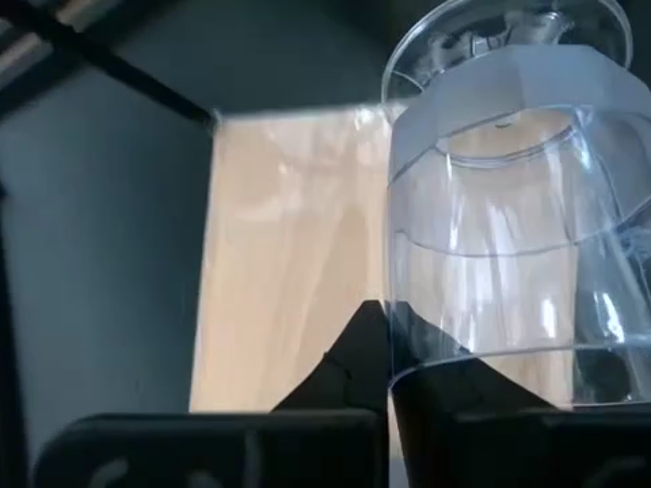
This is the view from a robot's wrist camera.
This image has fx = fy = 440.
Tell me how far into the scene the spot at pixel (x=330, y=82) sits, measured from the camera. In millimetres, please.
286 millimeters
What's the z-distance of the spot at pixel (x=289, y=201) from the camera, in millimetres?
253 millimeters
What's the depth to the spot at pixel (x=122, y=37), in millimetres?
378 millimeters
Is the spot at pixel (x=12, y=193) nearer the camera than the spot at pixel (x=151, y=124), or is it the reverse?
the spot at pixel (x=151, y=124)
